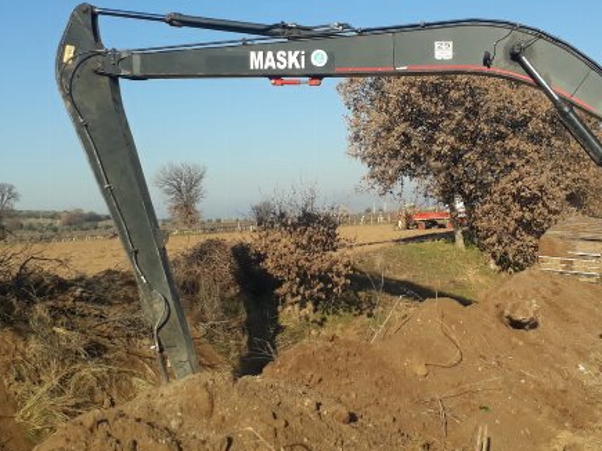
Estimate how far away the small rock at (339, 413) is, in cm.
612.7
